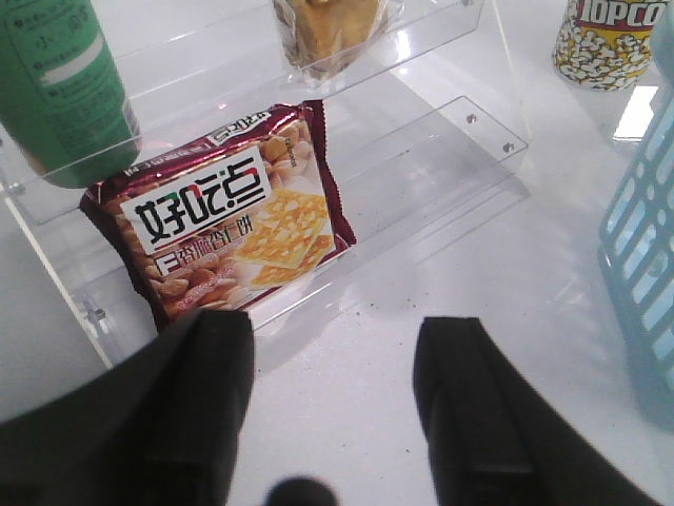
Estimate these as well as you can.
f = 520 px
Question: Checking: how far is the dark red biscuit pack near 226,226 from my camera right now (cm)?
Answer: approx. 31 cm

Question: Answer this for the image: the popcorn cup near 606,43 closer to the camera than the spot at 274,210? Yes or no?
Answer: no

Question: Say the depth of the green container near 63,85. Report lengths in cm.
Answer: approx. 25 cm

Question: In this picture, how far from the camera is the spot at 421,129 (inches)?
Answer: approx. 19 in

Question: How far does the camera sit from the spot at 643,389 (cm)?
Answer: approx. 34 cm

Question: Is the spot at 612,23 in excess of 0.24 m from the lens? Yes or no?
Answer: yes

